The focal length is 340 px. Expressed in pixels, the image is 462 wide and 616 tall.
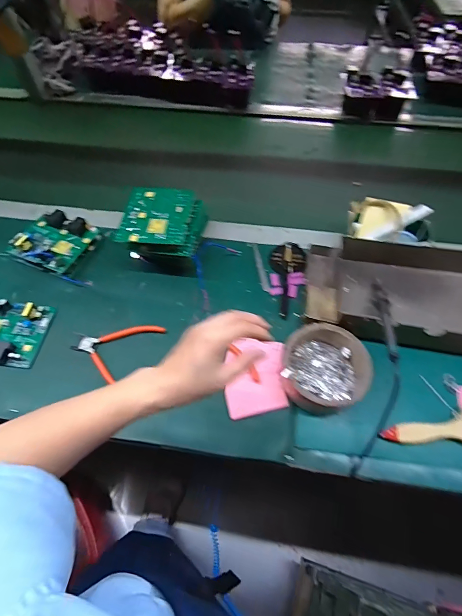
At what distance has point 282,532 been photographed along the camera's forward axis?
3.820ft

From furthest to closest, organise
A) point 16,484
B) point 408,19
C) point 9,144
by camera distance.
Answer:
point 408,19 > point 9,144 > point 16,484

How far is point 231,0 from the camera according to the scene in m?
0.950

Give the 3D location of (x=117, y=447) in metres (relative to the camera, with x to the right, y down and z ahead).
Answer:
(-0.372, 0.457, 1.124)

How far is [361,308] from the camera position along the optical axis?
1.927 feet

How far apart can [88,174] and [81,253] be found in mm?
367

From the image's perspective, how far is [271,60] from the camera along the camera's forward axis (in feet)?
3.517

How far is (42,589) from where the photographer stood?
0.158 meters

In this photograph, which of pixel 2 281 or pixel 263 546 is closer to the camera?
pixel 2 281

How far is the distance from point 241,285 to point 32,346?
0.366m

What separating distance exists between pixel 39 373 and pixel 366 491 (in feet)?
3.725

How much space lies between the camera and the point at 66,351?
56.3 centimetres

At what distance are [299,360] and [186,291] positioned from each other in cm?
23.3

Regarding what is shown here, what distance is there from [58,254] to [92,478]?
0.794 m

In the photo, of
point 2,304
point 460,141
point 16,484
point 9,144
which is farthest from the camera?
point 460,141

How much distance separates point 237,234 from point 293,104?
1.714 ft

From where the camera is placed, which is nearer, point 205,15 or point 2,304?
point 2,304

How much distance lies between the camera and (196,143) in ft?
3.354

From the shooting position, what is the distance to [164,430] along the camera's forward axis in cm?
47.9

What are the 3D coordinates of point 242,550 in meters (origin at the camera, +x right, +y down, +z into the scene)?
(0.035, 0.759, 1.073)

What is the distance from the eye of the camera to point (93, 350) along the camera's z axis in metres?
0.557

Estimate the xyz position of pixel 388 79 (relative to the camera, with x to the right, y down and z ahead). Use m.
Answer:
(0.405, -0.587, 0.880)

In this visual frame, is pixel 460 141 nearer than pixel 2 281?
No
